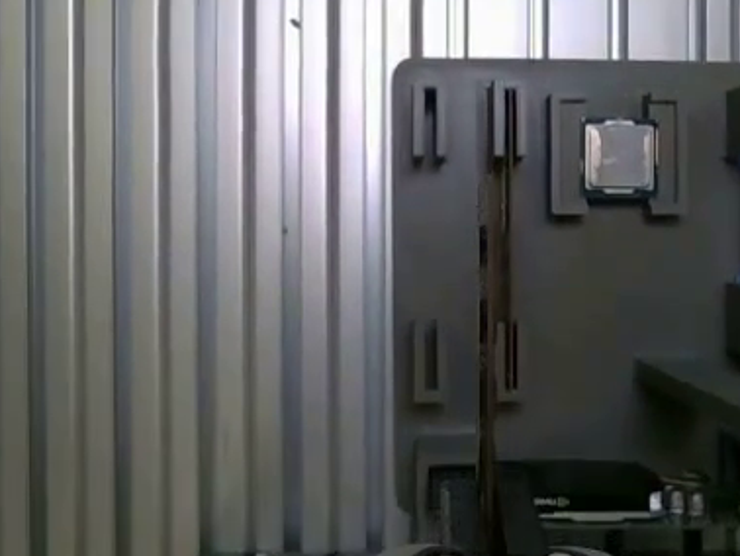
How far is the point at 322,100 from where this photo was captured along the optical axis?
370 mm

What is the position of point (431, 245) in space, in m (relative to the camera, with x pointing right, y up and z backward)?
(0.029, 0.015, -0.364)

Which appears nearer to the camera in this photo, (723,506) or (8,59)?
(723,506)

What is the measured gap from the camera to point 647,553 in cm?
37.2

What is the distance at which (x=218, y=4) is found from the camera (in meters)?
0.370

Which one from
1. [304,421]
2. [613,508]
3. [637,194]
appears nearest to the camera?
[613,508]

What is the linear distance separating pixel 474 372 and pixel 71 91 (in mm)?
232

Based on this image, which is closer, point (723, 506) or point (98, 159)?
point (723, 506)

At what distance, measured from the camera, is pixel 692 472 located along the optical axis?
33.0 centimetres

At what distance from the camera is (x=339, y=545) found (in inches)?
14.82

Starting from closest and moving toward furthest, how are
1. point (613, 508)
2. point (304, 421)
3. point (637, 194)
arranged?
point (613, 508)
point (637, 194)
point (304, 421)

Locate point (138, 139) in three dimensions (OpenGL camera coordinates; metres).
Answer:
(-0.109, 0.065, -0.373)

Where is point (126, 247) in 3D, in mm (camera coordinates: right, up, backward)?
(-114, 14, -374)

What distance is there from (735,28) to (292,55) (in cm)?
21.7

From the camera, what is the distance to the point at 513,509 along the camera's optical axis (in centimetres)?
14.1

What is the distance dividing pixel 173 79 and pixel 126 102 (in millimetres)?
25

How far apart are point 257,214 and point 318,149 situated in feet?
0.138

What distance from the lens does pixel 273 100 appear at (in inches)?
14.59

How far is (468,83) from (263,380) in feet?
0.562

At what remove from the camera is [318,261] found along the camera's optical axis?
372 mm

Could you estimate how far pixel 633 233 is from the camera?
0.361 m

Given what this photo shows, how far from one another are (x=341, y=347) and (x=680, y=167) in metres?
0.180

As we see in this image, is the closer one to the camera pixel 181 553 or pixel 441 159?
pixel 441 159
